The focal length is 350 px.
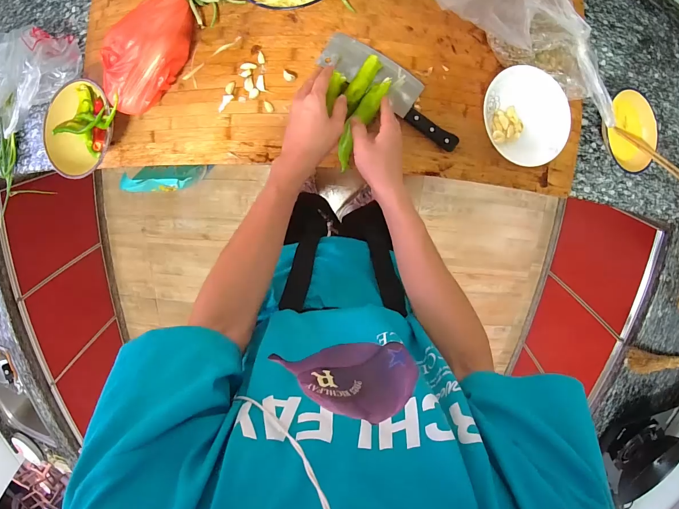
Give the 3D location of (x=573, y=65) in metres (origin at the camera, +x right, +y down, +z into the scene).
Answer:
(0.406, -0.331, 0.440)

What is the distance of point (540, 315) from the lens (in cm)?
136.4

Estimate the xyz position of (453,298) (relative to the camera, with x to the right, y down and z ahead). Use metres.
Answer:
(0.135, 0.051, 0.397)

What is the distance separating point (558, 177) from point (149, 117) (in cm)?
77.5

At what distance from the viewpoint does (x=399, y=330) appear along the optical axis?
1.289 feet

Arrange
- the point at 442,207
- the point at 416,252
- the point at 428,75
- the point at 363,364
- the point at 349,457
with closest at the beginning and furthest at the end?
the point at 349,457 → the point at 363,364 → the point at 416,252 → the point at 428,75 → the point at 442,207

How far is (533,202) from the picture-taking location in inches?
50.71

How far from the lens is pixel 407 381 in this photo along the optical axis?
0.937ft

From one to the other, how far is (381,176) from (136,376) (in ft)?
1.15

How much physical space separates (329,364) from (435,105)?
1.469ft

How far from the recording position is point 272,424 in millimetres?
241

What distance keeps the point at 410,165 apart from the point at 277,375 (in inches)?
16.32

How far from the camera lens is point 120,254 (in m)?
1.41

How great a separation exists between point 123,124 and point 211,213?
35.31 inches

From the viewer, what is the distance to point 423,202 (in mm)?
1367

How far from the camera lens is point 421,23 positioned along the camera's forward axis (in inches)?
18.86

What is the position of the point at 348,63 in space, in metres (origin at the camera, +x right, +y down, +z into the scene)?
(0.016, -0.311, 0.510)

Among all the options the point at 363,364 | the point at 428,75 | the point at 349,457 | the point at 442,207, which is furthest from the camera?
the point at 442,207

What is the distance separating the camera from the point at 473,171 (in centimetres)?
58.1

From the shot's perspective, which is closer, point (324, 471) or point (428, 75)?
point (324, 471)

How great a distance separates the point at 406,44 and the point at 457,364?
1.600ft

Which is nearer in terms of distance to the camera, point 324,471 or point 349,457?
point 324,471

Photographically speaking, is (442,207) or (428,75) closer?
(428,75)
